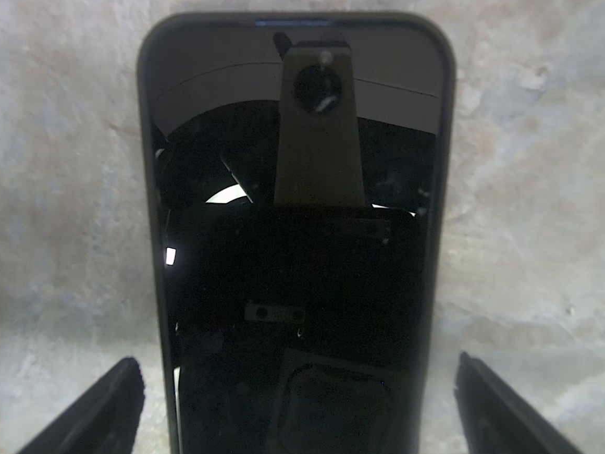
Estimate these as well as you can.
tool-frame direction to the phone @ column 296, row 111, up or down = up
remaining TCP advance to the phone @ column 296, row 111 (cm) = 2.7
